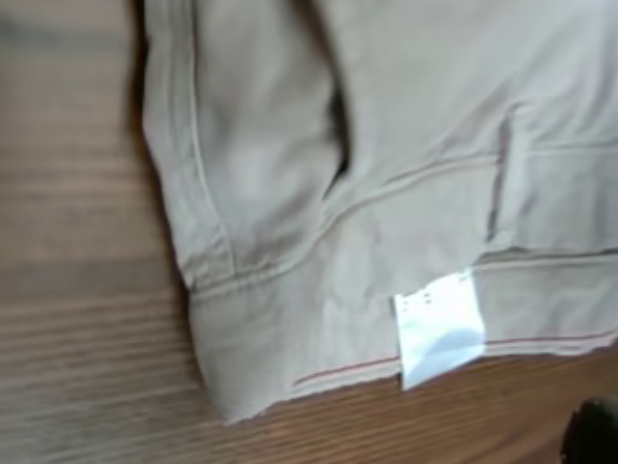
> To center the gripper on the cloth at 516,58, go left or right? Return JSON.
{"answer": "right"}
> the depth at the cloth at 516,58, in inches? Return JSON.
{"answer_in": 9.3}
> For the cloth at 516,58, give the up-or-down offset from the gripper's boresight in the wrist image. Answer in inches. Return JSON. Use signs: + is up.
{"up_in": 0.6}
